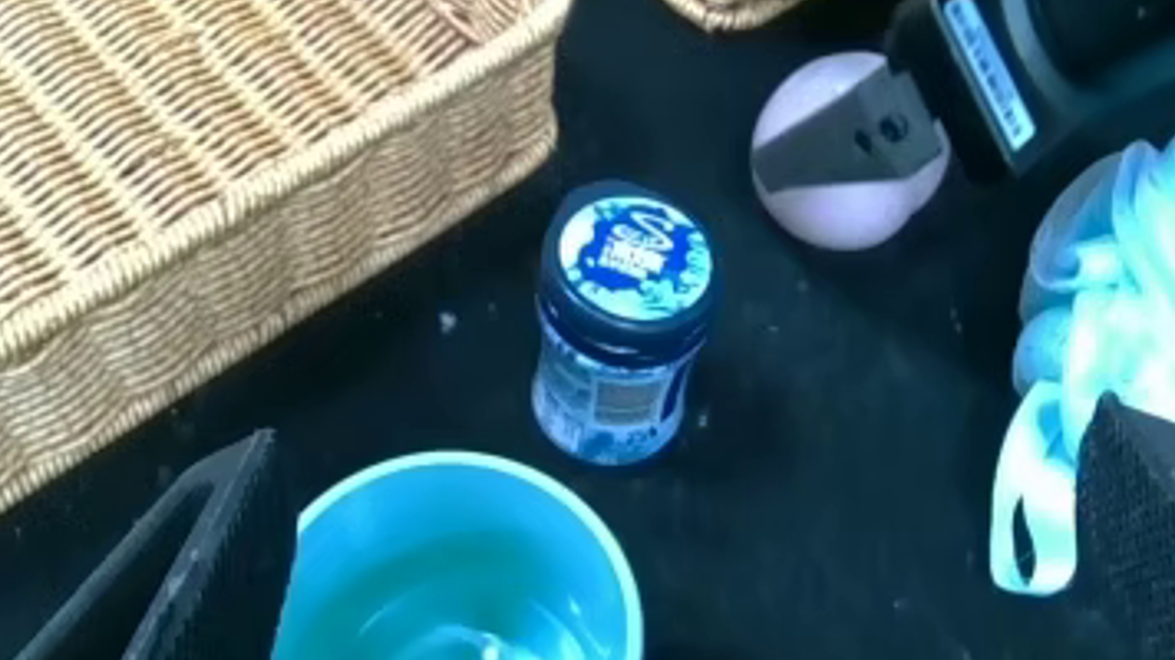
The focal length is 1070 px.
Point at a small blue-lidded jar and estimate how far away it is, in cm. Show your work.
Location: (625, 259)
Edge pixels: (540, 318), (708, 329)
Apparent size = sqrt((708 - 540)^2 + (329 - 318)^2) = 168 px
Actual size: about 4.5 cm
Distance = focal length * actual size / apparent size = 1070 * 4.5 / 168 = 28.7 cm
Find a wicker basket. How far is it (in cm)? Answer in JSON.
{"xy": [1, 143], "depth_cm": 36.5}
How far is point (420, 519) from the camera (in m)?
0.254
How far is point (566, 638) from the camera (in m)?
0.290
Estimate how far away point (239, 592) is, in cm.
10.4
